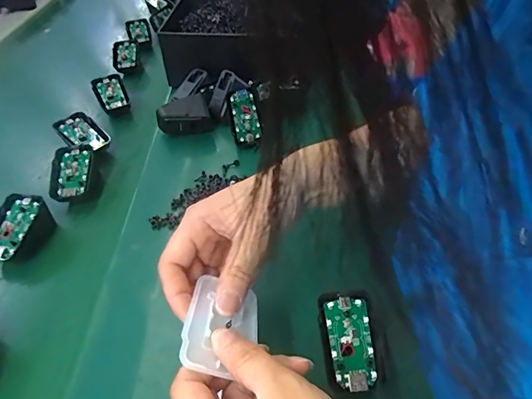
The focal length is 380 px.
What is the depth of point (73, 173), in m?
0.437
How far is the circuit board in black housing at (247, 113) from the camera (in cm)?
49.2
